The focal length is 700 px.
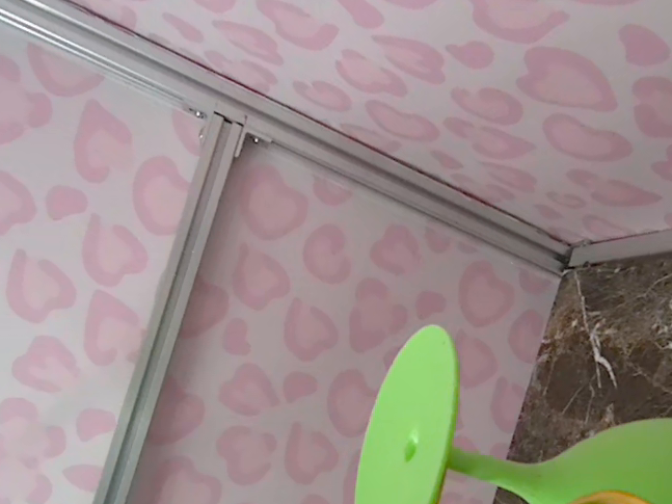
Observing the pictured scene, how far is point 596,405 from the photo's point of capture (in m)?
0.624

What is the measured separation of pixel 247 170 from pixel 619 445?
1.903 ft

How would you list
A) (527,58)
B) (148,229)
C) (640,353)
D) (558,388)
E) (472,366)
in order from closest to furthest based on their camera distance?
(527,58) → (640,353) → (558,388) → (148,229) → (472,366)

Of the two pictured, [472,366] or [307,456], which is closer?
[307,456]

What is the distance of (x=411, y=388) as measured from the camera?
236 millimetres

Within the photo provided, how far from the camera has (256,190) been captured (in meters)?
0.769

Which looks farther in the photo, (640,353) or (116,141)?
(116,141)

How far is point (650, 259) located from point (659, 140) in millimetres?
153

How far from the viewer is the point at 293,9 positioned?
570 mm

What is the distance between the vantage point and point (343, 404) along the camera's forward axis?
773 millimetres

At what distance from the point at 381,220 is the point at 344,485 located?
283 millimetres

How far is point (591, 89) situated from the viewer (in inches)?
19.52

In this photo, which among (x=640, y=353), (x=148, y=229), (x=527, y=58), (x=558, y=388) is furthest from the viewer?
(x=148, y=229)

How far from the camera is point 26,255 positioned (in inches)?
28.12

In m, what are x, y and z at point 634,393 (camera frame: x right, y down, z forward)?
(0.261, 0.115, 0.580)

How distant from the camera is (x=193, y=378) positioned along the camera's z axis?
73.9 centimetres

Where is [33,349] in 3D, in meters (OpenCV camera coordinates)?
(-0.294, 0.095, 0.708)

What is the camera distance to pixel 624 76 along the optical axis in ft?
1.531

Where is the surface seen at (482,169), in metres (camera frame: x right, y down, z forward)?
(0.148, -0.071, 0.712)

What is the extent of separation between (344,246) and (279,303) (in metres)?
0.093

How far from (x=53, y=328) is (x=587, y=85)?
1.743 feet

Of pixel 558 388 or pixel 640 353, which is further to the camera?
pixel 558 388
